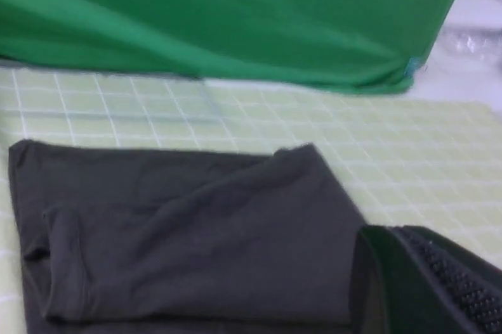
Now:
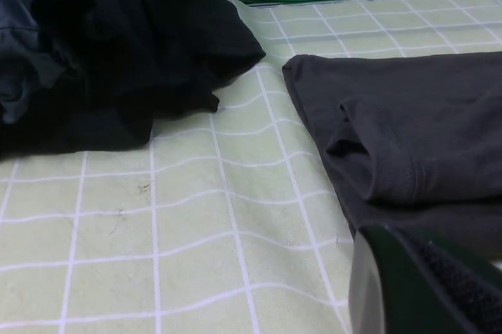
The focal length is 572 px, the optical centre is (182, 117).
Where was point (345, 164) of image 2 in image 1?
[37, 271]
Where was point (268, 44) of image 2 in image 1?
[2, 116]
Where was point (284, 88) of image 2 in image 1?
[5, 173]
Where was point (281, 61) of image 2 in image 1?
[9, 140]
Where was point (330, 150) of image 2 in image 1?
[27, 256]
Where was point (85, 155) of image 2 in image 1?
out of view
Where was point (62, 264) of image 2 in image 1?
out of view
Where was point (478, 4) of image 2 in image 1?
[189, 94]
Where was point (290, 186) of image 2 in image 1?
out of view
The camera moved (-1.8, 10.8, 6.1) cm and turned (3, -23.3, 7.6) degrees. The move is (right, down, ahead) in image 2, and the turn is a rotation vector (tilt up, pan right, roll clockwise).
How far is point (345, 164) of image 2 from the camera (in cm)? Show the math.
In image 1: (37, 271)
Lens distortion: small
Corrected for the turn = (37, 271) rotated by (-3, 23.3, -7.6) degrees = (296, 304)
Disparity in y = 304 - 164 = 140 px
Pixels from centre = 304 - 117 = 187 px
Depth = (focal length * move down - pixels from centre * move ahead) / disparity = (572 * 10.8 - 187 * 6.1) / 140 = (6177.6 - 1140.7) / 140 = 5036.9 / 140 = 36.0 cm
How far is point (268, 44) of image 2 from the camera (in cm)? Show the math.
In image 1: (2, 116)
Lens distortion: small
Corrected for the turn = (2, 116) rotated by (-3, 23.3, -7.6) degrees = (243, 153)
Disparity in y = 153 - 44 = 109 px
Pixels from centre = 153 - 117 = 36 px
Depth = (focal length * move down - pixels from centre * move ahead) / disparity = (572 * 10.8 - 36 * 6.1) / 109 = (6177.6 - 219.6) / 109 = 5958 / 109 = 54.7 cm
